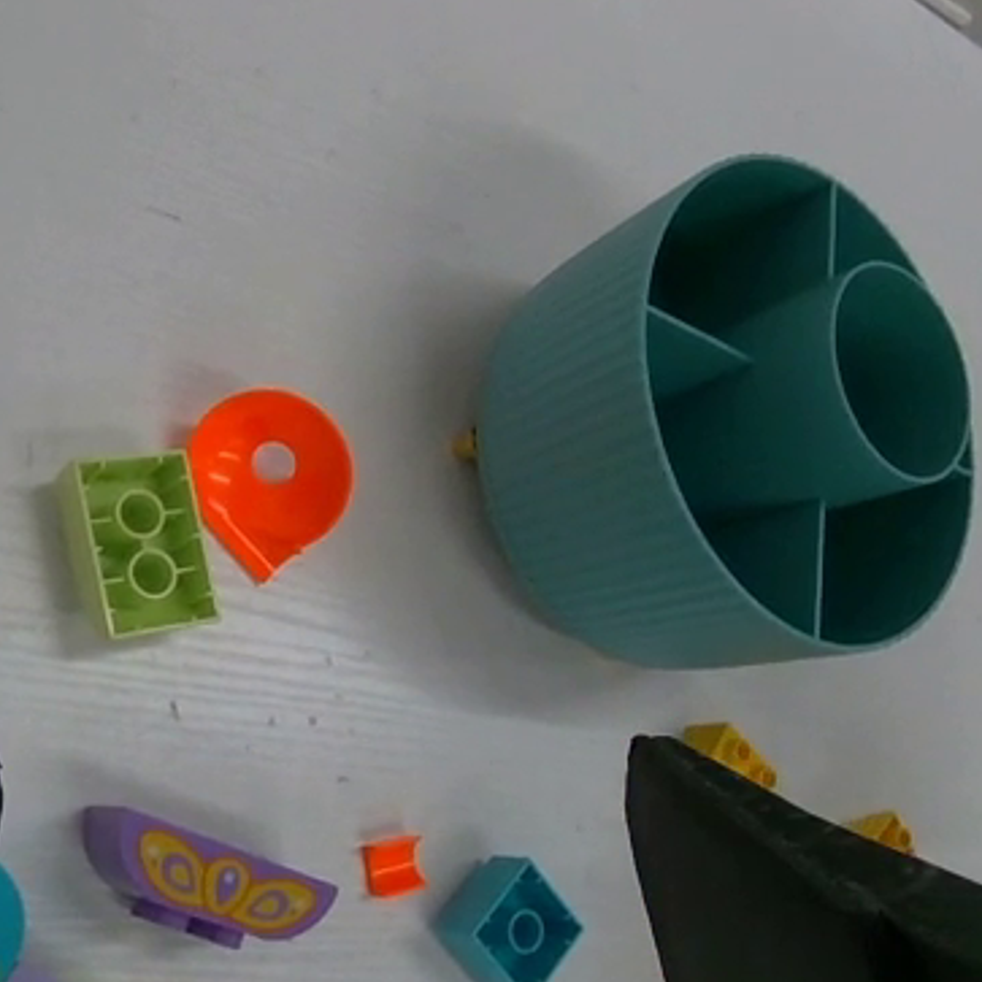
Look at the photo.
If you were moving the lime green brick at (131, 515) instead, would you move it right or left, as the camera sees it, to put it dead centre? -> right
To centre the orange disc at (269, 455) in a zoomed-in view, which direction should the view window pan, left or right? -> left
